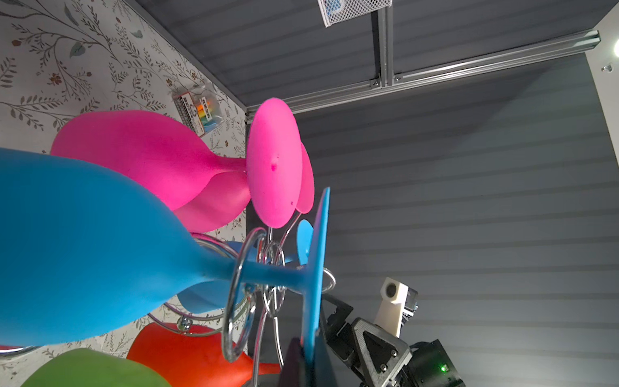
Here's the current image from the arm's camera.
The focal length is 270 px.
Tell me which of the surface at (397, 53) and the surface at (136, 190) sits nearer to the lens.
The surface at (136, 190).
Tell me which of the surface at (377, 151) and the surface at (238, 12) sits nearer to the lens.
The surface at (238, 12).
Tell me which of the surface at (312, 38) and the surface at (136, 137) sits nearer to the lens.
The surface at (136, 137).
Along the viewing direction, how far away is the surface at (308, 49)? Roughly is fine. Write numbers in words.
Sixty-nine centimetres.
